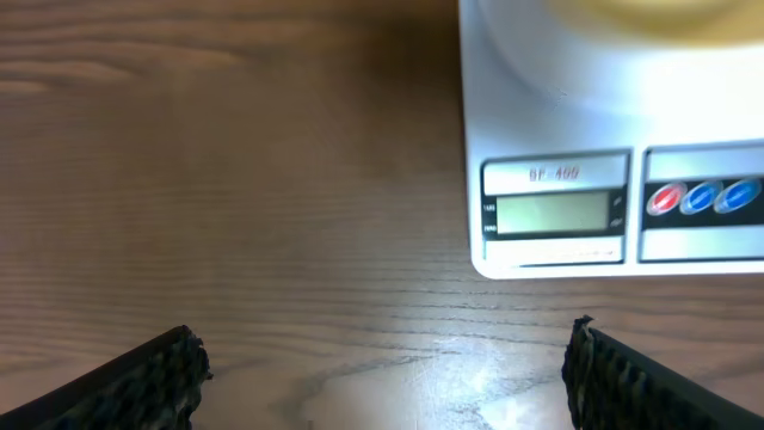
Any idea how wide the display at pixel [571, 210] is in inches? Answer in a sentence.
Measured across, the display at pixel [571, 210] comes to 0.7 inches.

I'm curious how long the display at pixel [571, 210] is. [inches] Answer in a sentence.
The real-world length of the display at pixel [571, 210] comes to approximately 2.0 inches.

